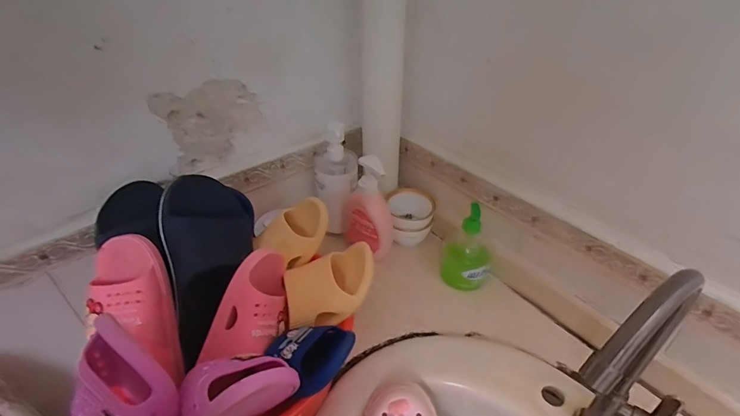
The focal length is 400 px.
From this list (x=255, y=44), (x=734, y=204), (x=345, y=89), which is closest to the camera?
(x=734, y=204)

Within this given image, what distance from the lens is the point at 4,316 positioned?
588 millimetres

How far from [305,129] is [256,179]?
0.228m

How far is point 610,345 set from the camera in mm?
284

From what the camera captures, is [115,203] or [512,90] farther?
[512,90]

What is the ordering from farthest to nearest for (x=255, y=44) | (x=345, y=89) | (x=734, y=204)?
1. (x=345, y=89)
2. (x=255, y=44)
3. (x=734, y=204)

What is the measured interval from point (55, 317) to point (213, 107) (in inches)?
16.52

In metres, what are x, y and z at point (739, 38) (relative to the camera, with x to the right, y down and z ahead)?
(0.462, -0.212, 0.500)

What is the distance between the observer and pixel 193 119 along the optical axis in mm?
652

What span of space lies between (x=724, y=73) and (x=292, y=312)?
0.641 meters

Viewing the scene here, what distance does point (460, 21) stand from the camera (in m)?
0.677

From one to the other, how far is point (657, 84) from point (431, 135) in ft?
1.136

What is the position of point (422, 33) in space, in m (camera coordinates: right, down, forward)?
(0.090, -0.298, 0.682)

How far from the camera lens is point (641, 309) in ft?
0.935

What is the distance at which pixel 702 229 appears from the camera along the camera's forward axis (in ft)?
1.745

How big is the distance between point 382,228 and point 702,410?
1.669 ft

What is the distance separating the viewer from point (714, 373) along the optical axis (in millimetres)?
497

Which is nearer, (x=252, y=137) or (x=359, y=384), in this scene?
(x=359, y=384)

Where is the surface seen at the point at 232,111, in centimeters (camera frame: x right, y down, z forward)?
(-23.1, -16.2, 67.1)

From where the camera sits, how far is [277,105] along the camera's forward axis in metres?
0.814

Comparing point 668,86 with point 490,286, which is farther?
point 490,286

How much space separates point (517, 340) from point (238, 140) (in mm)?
578

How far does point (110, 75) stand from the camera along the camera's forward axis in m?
0.553
